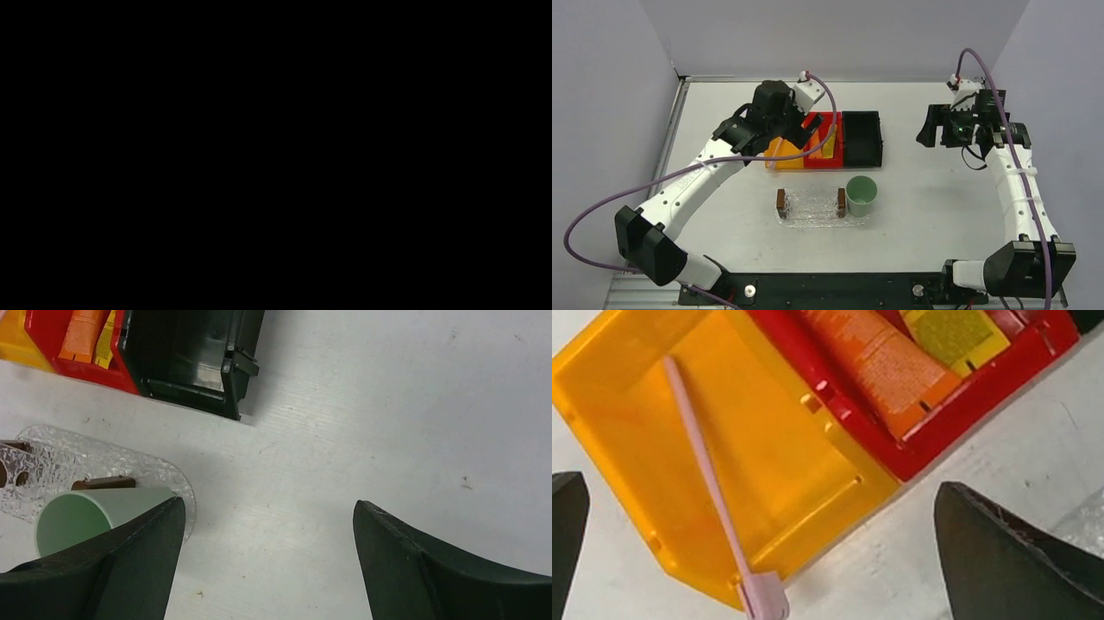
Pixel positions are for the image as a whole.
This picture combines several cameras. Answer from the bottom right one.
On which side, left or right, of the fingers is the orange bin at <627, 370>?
Left
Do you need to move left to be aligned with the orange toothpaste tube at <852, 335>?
No
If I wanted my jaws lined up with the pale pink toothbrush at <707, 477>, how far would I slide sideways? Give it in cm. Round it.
Left by 4 cm
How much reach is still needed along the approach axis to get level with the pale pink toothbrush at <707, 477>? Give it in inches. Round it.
Approx. 5 in
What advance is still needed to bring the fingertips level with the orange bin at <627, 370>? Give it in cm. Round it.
Approx. 20 cm
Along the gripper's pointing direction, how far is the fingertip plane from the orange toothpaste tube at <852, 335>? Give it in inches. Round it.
Approx. 7 in
